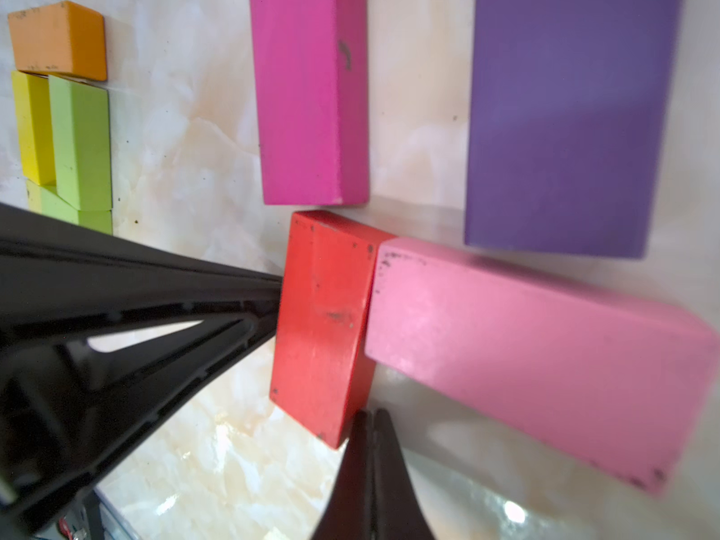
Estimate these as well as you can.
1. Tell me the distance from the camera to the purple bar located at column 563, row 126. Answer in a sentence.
Looking through the camera, the purple bar located at column 563, row 126 is about 50mm away.
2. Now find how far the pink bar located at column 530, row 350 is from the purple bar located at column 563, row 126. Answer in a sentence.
A string stretched from the purple bar located at column 563, row 126 to the pink bar located at column 530, row 350 would measure 39mm.
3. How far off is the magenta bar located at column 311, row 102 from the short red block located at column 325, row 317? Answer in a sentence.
The direct distance between the short red block located at column 325, row 317 and the magenta bar located at column 311, row 102 works out to 53mm.
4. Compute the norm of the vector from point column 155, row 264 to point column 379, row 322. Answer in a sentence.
The distance separating point column 155, row 264 and point column 379, row 322 is roughly 57mm.
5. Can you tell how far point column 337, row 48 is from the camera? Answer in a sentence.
Relative to the camera, point column 337, row 48 sits at a depth of 72mm.
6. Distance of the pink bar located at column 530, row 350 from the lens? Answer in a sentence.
Relative to the camera, the pink bar located at column 530, row 350 sits at a depth of 58mm.
